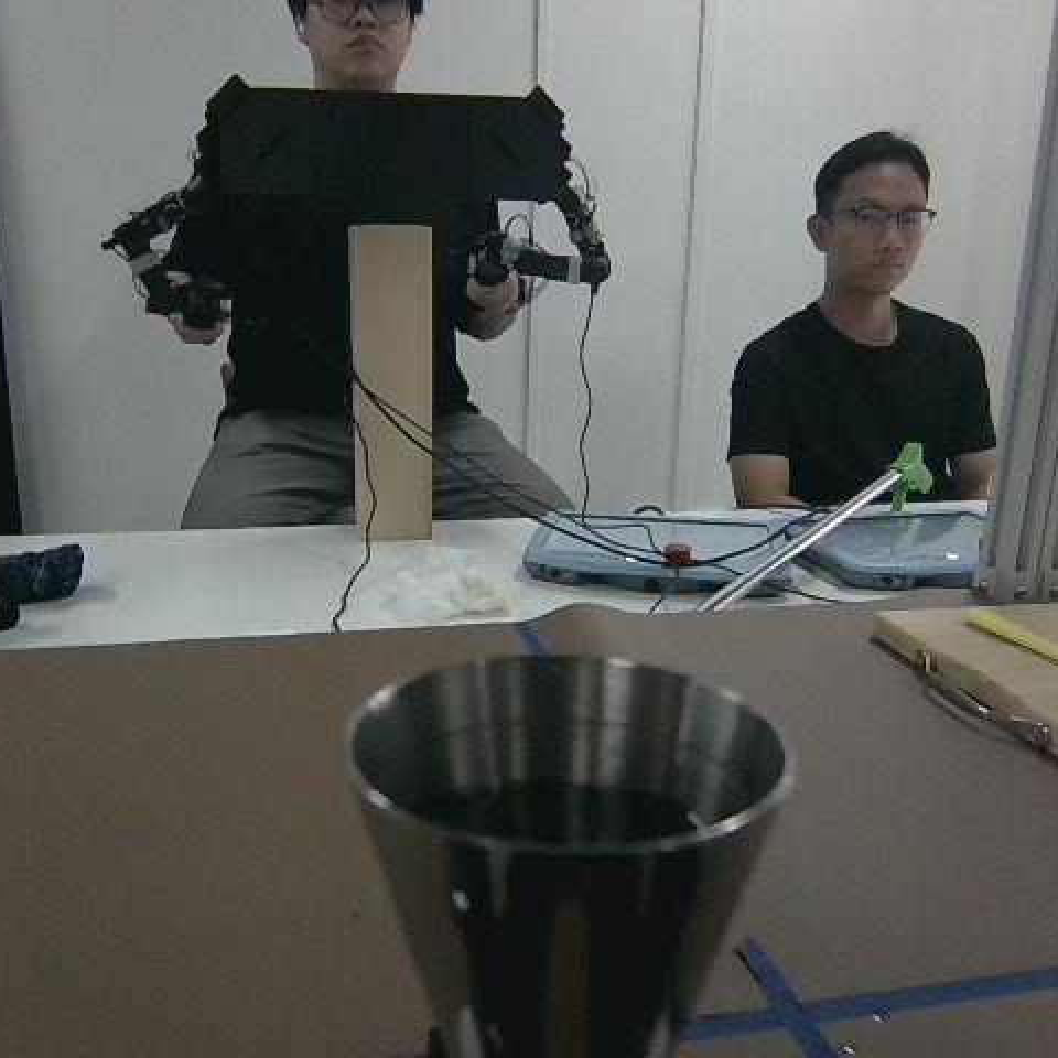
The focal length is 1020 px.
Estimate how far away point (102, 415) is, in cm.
241.4
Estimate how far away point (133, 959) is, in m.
0.378
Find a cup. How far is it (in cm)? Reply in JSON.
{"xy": [571, 810], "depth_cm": 14.5}
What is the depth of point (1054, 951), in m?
0.388
